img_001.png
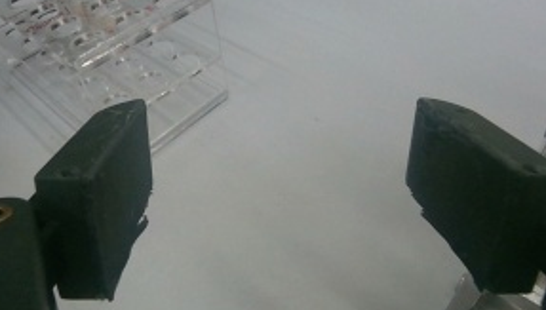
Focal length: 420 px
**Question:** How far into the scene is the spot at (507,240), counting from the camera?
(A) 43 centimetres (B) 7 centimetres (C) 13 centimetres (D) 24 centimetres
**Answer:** (B) 7 centimetres

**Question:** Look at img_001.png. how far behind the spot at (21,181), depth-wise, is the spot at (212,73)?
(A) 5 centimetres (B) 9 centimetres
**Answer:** (A) 5 centimetres

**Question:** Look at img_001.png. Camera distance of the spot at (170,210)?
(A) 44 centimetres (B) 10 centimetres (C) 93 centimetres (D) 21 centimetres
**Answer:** (D) 21 centimetres

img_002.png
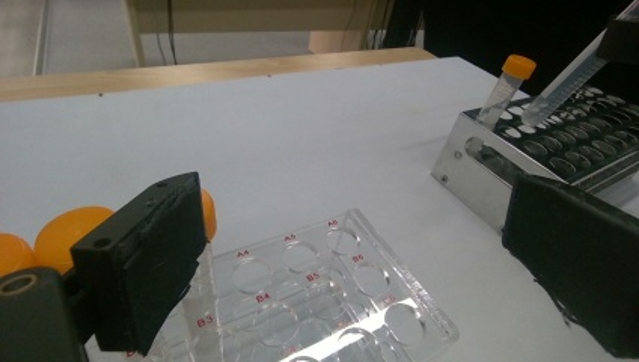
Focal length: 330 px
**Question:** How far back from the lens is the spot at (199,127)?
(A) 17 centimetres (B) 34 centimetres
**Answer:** (B) 34 centimetres

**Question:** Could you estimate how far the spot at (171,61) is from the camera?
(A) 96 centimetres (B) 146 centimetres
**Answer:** (B) 146 centimetres

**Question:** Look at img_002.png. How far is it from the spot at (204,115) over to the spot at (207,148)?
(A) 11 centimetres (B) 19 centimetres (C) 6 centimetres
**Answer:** (C) 6 centimetres

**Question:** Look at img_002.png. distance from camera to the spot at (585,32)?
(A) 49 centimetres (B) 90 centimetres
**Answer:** (B) 90 centimetres

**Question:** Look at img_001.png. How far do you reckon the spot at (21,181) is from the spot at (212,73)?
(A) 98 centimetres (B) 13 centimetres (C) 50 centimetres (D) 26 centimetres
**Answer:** (B) 13 centimetres

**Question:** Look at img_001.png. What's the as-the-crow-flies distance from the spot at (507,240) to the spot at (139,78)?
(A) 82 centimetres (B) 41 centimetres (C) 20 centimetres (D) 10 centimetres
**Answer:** (C) 20 centimetres

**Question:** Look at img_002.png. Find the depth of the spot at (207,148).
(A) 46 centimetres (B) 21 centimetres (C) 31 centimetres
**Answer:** (C) 31 centimetres

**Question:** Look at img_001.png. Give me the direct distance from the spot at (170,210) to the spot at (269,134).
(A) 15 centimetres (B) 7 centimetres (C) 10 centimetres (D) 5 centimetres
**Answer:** (B) 7 centimetres

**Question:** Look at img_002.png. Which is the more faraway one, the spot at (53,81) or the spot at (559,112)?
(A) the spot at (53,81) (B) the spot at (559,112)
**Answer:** (A) the spot at (53,81)

